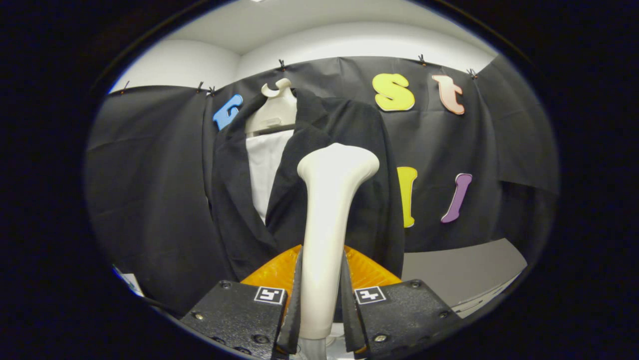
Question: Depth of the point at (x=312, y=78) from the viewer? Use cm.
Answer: roughly 66 centimetres

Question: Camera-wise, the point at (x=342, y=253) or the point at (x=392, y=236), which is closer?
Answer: the point at (x=342, y=253)

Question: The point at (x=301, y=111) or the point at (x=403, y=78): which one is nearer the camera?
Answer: the point at (x=301, y=111)

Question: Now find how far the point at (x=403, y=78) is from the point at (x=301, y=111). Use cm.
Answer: roughly 69 centimetres

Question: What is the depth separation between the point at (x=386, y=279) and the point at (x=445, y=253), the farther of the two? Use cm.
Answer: roughly 27 centimetres

